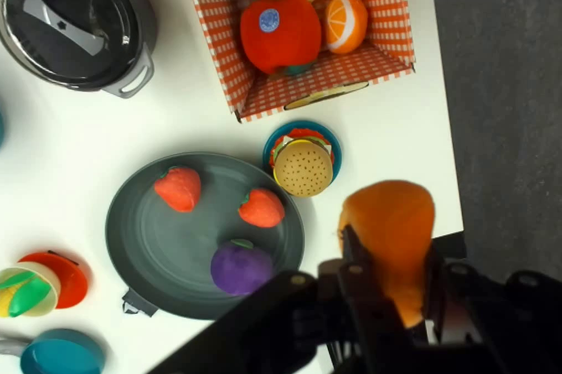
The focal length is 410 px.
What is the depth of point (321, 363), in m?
0.686
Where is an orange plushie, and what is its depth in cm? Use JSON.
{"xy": [393, 216], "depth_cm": 14.9}
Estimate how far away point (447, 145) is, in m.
0.538
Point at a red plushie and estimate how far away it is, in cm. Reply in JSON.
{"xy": [281, 36], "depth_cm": 38.4}
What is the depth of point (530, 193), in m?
1.463
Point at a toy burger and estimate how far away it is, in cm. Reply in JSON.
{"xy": [303, 166], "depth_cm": 46.4}
